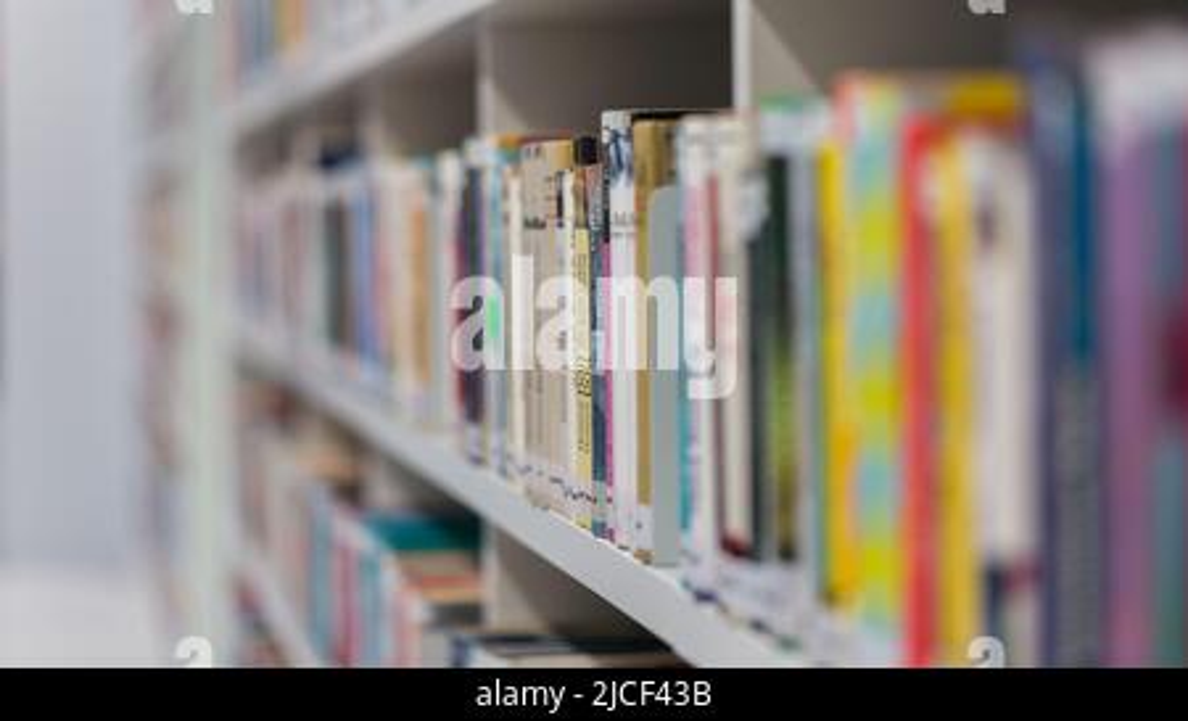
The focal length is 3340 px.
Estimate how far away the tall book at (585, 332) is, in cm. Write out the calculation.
Opposite edges: (587, 136), (582, 525)
Actual size ≈ 20.9 cm
Size in pixels = √((587 - 582)² + (525 - 136)²) = 389 px
Distance from the camera = focal length · actual size / size in pixels = 3340 · 20.9 / 389 = 179.4 cm
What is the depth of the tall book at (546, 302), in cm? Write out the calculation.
Opposite edges: (546, 139), (546, 507)
Actual size ≈ 20.9 cm
Size in pixels = 507 - 139 = 368 px
Distance from the camera = focal length · actual size / size in pixels = 3340 · 20.9 / 368 = 189.7 cm
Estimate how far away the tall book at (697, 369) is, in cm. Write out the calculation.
Opposite edges: (697, 115), (700, 596)
Actual size ≈ 22.3 cm
Size in pixels = √((700 - 697)² + (596 - 115)²) = 481 px
Distance from the camera = focal length · actual size / size in pixels = 3340 · 22.3 / 481 = 154.8 cm
